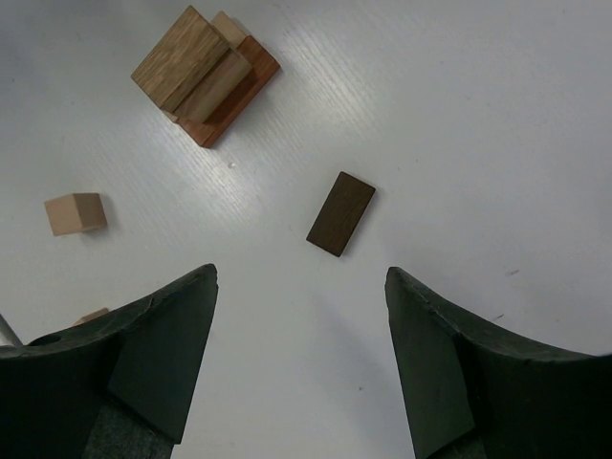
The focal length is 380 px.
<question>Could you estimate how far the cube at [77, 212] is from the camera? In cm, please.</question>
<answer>The cube at [77, 212] sits about 30.6cm away.</answer>
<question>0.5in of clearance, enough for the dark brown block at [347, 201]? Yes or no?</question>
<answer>no</answer>
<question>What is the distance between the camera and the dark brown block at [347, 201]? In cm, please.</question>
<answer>Looks like 28.3cm.</answer>
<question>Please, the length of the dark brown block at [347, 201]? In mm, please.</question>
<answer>around 58mm</answer>
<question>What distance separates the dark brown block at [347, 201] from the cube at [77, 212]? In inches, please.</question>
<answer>Roughly 8.7in.</answer>
